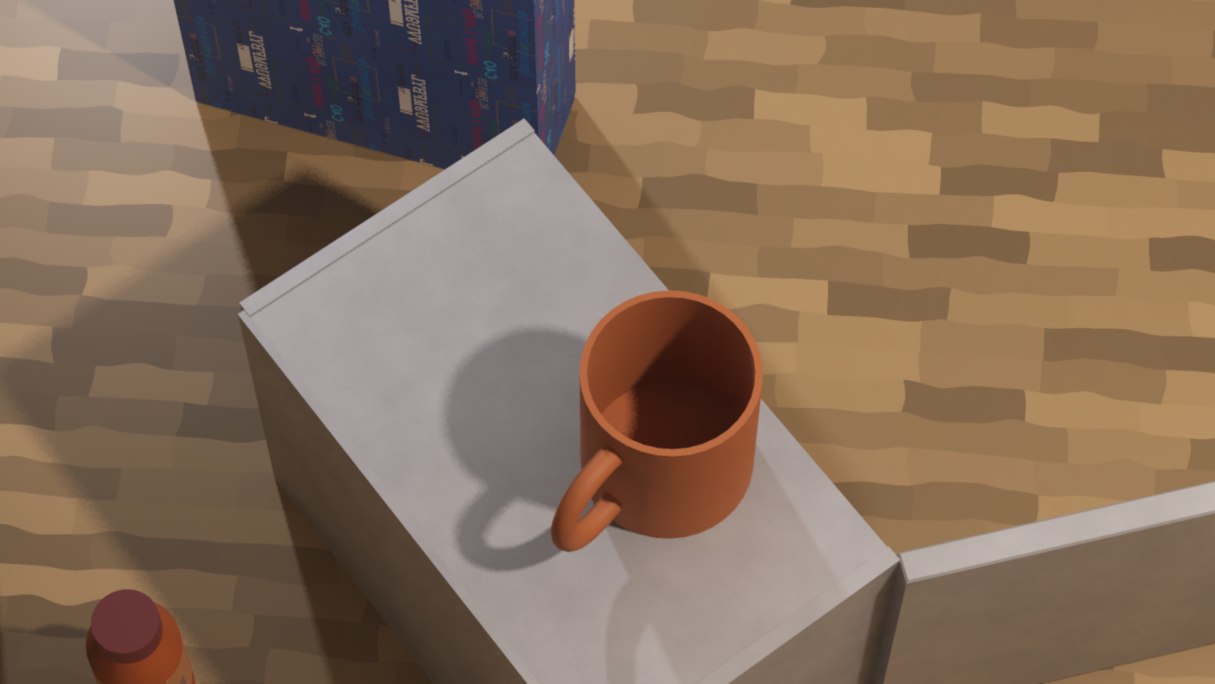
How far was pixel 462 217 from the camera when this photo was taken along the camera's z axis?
1409 millimetres

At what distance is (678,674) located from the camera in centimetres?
131.7

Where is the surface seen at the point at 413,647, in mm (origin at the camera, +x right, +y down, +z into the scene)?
(-89, 141, 1491)

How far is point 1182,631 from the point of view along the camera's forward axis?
4.859 ft

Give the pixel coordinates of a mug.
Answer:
(663, 400)

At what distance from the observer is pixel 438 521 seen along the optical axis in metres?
1.347

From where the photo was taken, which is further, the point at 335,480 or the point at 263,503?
the point at 263,503

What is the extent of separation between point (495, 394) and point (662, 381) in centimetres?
7.1

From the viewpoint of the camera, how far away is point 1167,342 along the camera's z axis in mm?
1579

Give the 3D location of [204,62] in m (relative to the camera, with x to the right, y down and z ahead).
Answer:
(-0.198, -0.138, 1.595)

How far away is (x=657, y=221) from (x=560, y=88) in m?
0.083

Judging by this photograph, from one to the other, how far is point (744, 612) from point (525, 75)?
31.2 centimetres

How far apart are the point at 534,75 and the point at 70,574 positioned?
1.049ft

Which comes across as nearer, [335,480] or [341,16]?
[335,480]

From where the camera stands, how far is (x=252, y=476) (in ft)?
5.073

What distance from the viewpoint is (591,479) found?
4.182ft

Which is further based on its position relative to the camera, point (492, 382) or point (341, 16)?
point (341, 16)

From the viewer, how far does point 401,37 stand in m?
1.515
